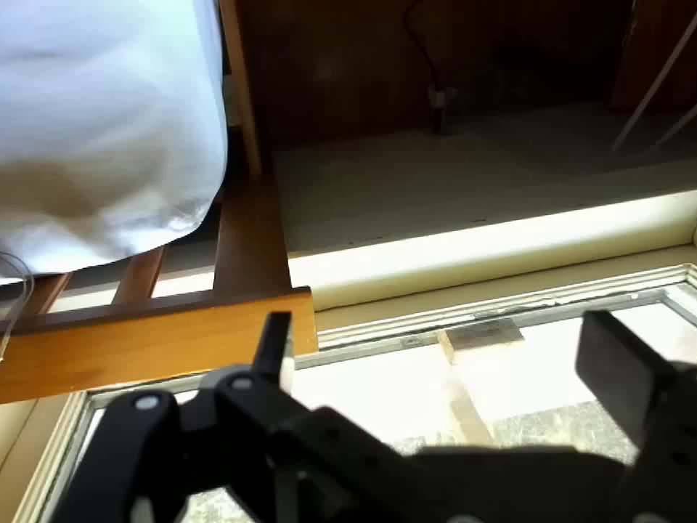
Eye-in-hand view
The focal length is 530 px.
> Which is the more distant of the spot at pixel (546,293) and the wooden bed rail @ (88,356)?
spot at pixel (546,293)
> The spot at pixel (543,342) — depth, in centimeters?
80.2
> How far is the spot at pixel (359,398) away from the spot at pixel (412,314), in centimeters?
13.9
